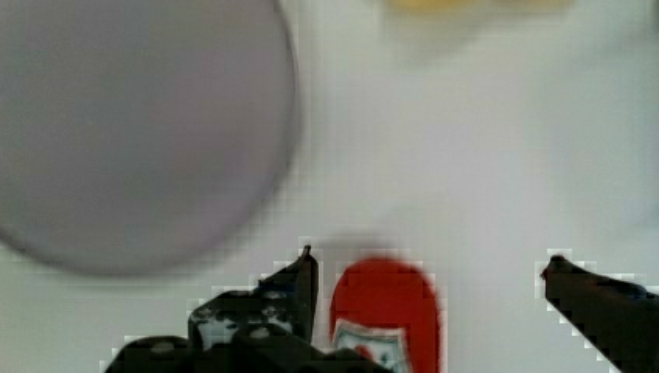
Q1. how far away is the point at (603, 204) from the point at (547, 184)
In inches, please. Tell me briefly.
A1. The distance is about 1.5 inches.

Q2. how far apart the point at (586, 153) and the point at (286, 163)
In inches, please. Tell me briefly.
A2. 7.6 inches

Q3. how far away is the point at (118, 156) from the camera in this shot
In inches, please. Tell me briefly.
A3. Its depth is about 11.6 inches.

Q4. How far off is the point at (586, 153) from whoever took this picture in inches? Tell me briefly.
A4. Around 12.1 inches.

